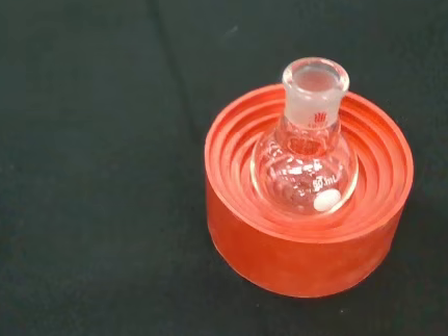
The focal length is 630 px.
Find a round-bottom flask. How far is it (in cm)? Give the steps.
Position in the image: (306, 156)
Opposite edges: (288, 211), (342, 68)
Size in the image = √((342 - 288)² + (211 - 68)²) = 153 px
Physical size ≈ 6.9 cm
Distance from the camera = focal length · physical size / size in the image = 630 · 6.9 / 153 = 28.4 cm
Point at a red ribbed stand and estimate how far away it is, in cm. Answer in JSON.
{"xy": [299, 236], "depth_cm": 26.8}
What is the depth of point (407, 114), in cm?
36.6
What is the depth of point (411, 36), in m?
0.406
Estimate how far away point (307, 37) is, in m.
0.413
